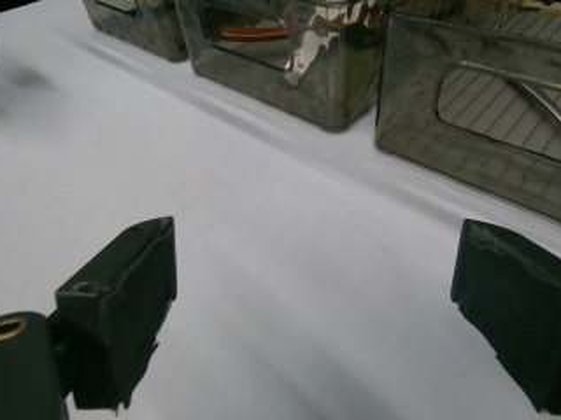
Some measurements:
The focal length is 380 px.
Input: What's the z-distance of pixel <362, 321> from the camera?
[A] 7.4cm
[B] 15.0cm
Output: B
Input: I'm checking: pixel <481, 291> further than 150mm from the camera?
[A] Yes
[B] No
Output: B
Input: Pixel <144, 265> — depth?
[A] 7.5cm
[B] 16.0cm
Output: A
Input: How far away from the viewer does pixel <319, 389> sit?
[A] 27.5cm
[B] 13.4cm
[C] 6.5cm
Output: B
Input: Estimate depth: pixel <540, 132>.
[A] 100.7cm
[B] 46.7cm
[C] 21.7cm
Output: C
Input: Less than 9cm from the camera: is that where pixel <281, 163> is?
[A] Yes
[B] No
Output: B
